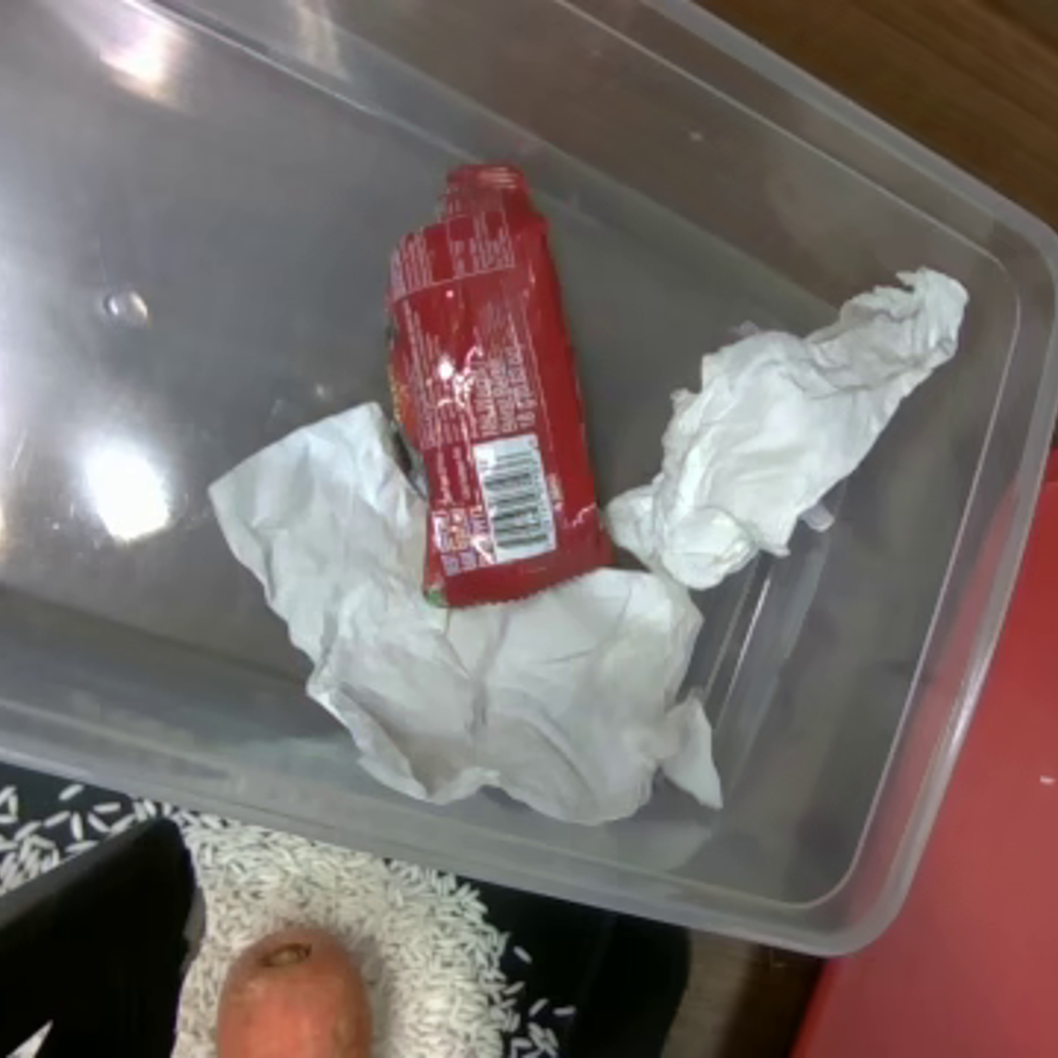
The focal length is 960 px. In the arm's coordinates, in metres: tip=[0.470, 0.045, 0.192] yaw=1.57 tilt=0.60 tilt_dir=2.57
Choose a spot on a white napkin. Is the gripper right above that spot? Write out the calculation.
White napkin: pixel (509, 695)
Spot straight below the gripper: (445, 683)
Gap right in the picture ≈ 0.018 m
Gap up in the picture ≈ -0.005 m
Picture right, in the arm's axes = (cos(yaw), sin(yaw)) = (cos(1.57), sin(1.57)) = (0.001, 1.000)
Picture up, in the arm's axes = (-sin(yaw), cos(yaw)) = (-1.000, 0.001)
Move = gap right × picture right + gap up × picture up = 0.018 × (0.001, 1.000) + (-0.005) × (-1.000, 0.001) = (0.005, 0.018) m
Goal = tip + move = (0.470, 0.045) + (0.005, 0.018) = (0.475, 0.063) m
Distance to move = √(0.005² + 0.018²) = 0.019 m
Lined up (within 0.02 m)? 0.019 < 0.02, so yes
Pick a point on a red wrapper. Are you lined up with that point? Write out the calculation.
Red wrapper: pixel (483, 386)
Spot straight below the gripper: (445, 683)
Gap right in the picture ≈ 0.008 m
Gap up in the picture ≈ 0.078 m
Picture right, in the arm's axes = (cos(yaw), sin(yaw)) = (cos(1.57), sin(1.57)) = (0.001, 1.000)
Picture up, in the arm's axes = (-sin(yaw), cos(yaw)) = (-1.000, 0.001)
Move = gap right × picture right + gap up × picture up = 0.008 × (0.001, 1.000) + 0.078 × (-1.000, 0.001) = (-0.078, 0.008) m
Goal = tip + move = (0.470, 0.045) + (-0.078, 0.008) = (0.392, 0.053) m
Distance to move = √((-0.078)² + 0.008²) = 0.078 m
Lined up (within 0.02 m)? 0.078 ≥ 0.02, so no
